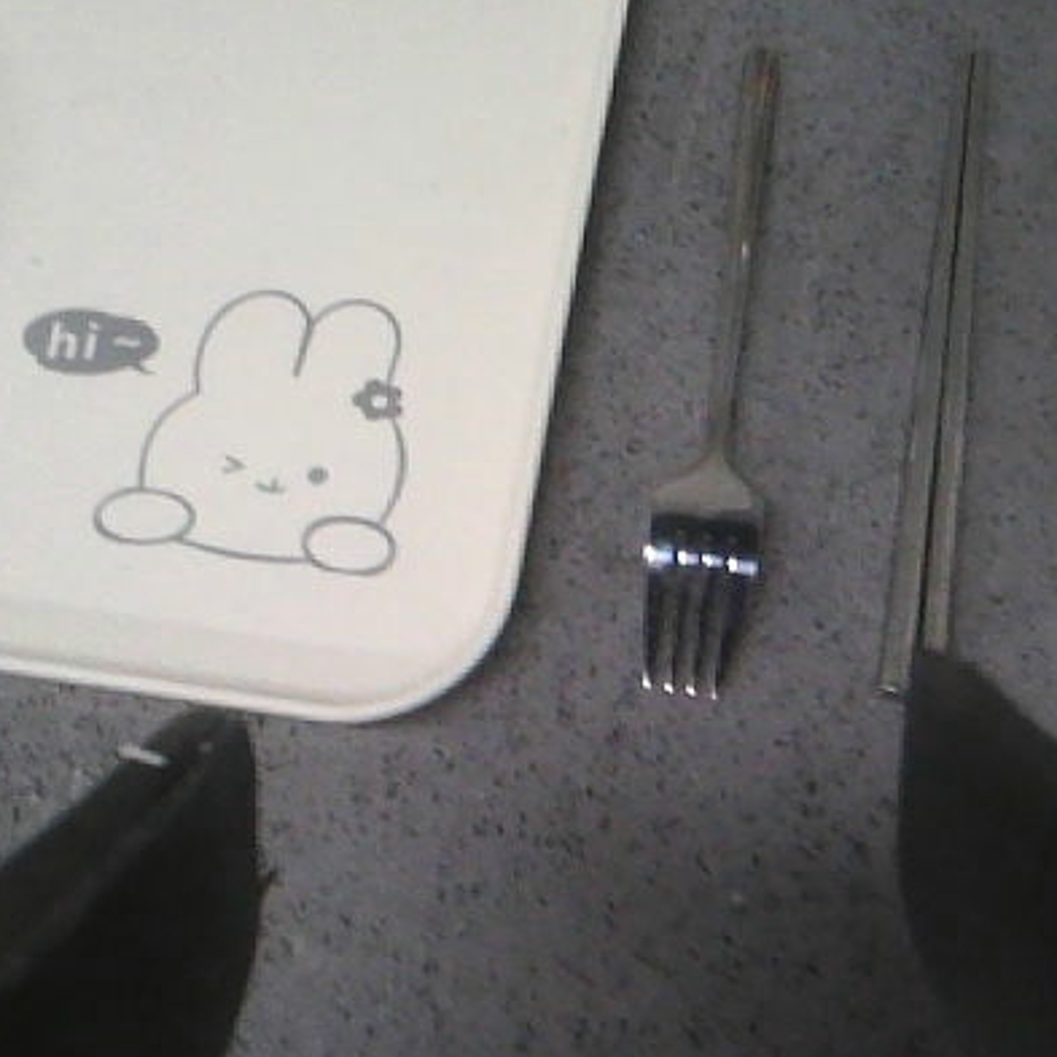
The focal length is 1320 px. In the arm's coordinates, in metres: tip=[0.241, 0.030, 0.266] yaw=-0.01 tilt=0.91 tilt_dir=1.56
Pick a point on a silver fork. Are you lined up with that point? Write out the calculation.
Silver fork: pixel (706, 515)
Where the gripper would land if lowered vertically: (595, 1040)
Gap right in the picture: about 0.027 m
Gap up in the picture: about 0.105 m
Picture right, in the arm's axes = (cos(yaw), sin(yaw)) = (cos(-0.01), sin(-0.01)) = (1.000, -0.010)
Picture up, in the arm's axes = (-sin(yaw), cos(yaw)) = (0.010, 1.000)
Move = gap right * picture right + gap up * picture up = 0.027 * (1.000, -0.010) + 0.105 * (0.010, 1.000) = (0.028, 0.105) m
Goal = tip + move = (0.241, 0.030) + (0.028, 0.105) = (0.269, 0.135) m
Length of the move = sqrt(0.028^2 + 0.105^2) = 0.109 m
Lined up (within 0.02 m)? 0.109 >= 0.02, so no
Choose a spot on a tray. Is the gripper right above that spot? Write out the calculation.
Tray: pixel (154, 394)
Where the gripper would land if lowered vertically: (595, 1040)
Gap right in the picture: about -0.100 m
Gap up in the picture: about 0.138 m
Picture right, in the arm's axes = (cos(yaw), sin(yaw)) = (cos(-0.01), sin(-0.01)) = (1.000, -0.010)
Picture up, in the arm's axes = (-sin(yaw), cos(yaw)) = (0.010, 1.000)
Move = gap right * picture right + gap up * picture up = -0.100 * (1.000, -0.010) + 0.138 * (0.010, 1.000) = (-0.099, 0.139) m
Goal = tip + move = (0.241, 0.030) + (-0.099, 0.139) = (0.142, 0.169) m
Length of the move = sqrt((-0.099)^2 + 0.139^2) = 0.171 m
Lined up (within 0.02 m)? 0.171 >= 0.02, so no
